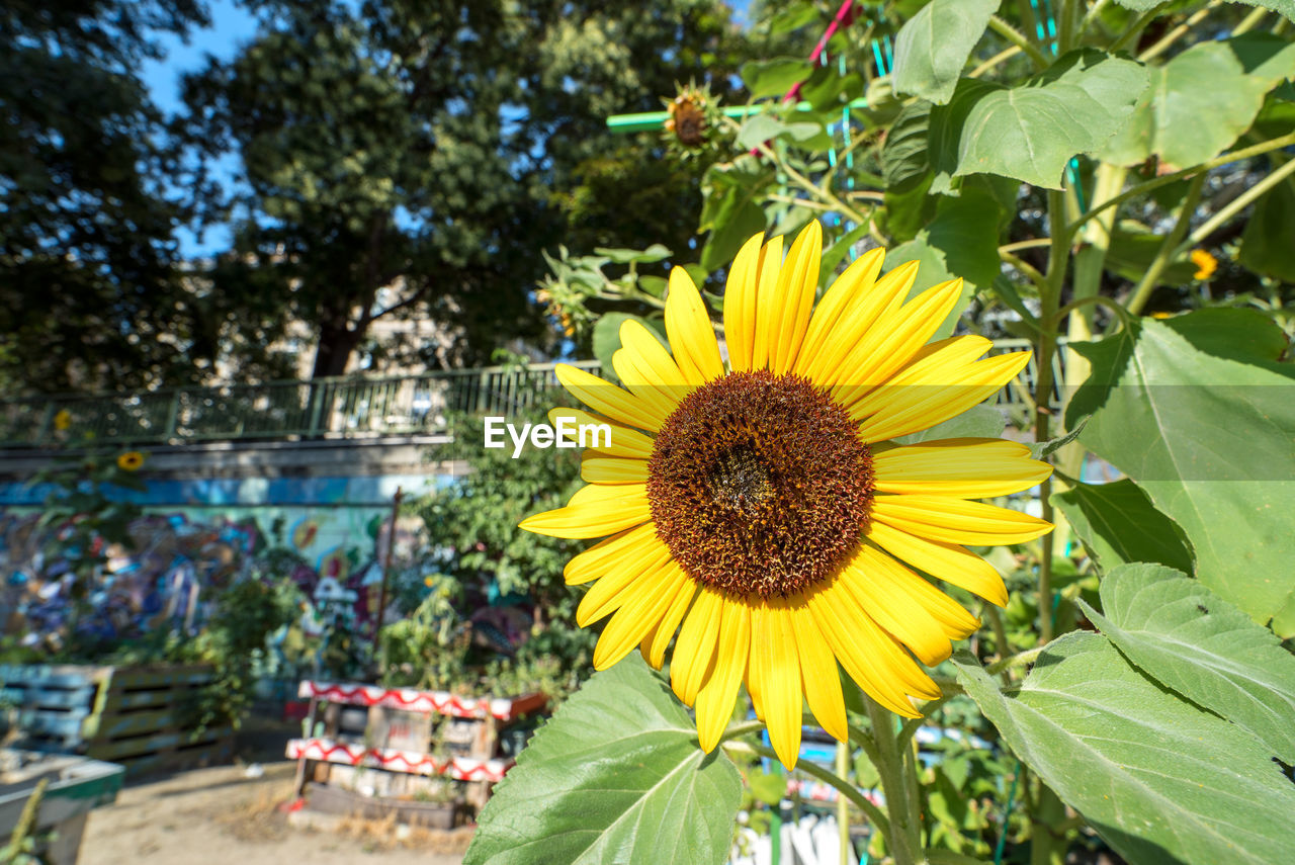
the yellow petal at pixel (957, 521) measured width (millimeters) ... 16
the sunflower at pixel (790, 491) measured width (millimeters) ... 203
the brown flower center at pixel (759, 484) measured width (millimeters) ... 87
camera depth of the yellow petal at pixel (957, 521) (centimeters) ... 29.3
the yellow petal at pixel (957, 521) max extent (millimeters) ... 63
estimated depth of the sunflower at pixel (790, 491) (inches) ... 12.6
